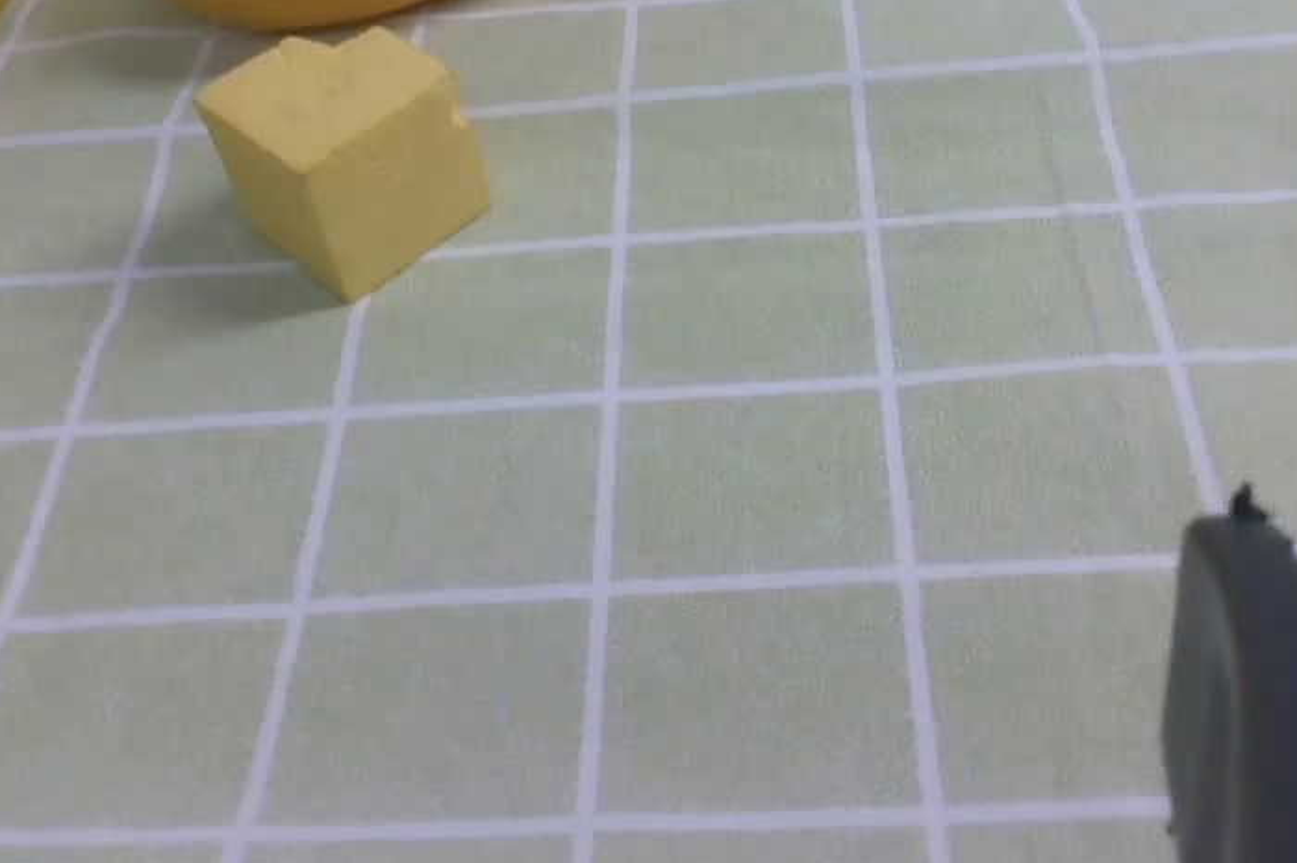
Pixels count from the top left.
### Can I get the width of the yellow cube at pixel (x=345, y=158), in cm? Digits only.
5

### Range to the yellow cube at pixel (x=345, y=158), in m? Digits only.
0.31

